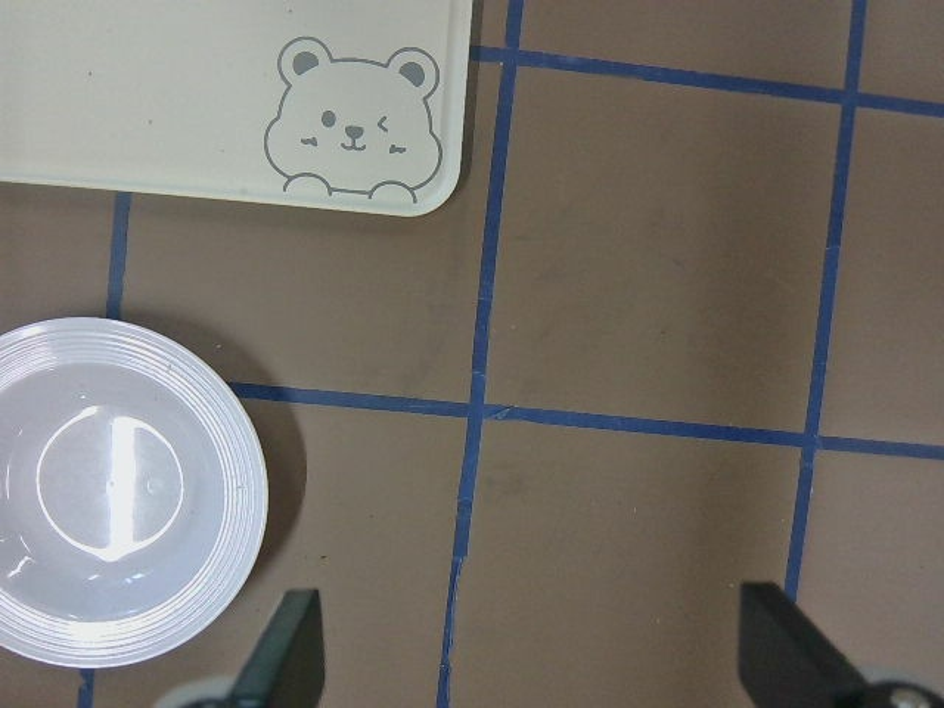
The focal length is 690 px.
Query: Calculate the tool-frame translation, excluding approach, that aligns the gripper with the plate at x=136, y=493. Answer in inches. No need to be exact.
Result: left: 9in, down: 3in
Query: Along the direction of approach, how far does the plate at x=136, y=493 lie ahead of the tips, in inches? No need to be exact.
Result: 11in
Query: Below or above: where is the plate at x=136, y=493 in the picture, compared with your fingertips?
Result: above
